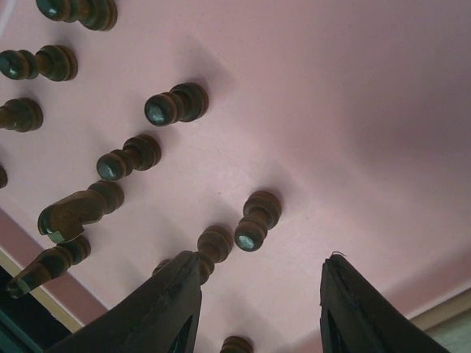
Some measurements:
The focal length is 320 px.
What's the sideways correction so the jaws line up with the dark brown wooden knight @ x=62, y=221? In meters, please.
Around 0.082m to the left.
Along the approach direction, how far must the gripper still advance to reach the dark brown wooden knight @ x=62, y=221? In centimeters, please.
That'd be 3.1cm.
